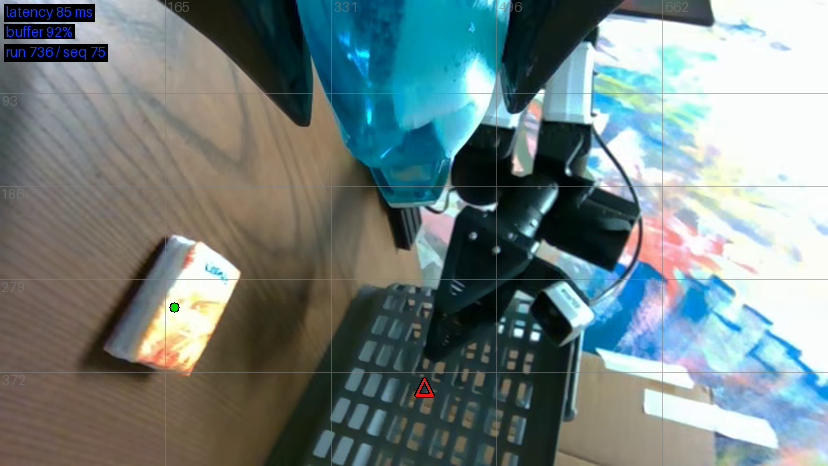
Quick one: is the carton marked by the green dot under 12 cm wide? yes
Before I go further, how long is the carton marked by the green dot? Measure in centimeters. At full length, the carton marked by the green dot measures close to 7.3 cm.
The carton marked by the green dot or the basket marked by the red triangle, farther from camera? Of the carton marked by the green dot and the basket marked by the red triangle, the one with the larger depth is the basket.
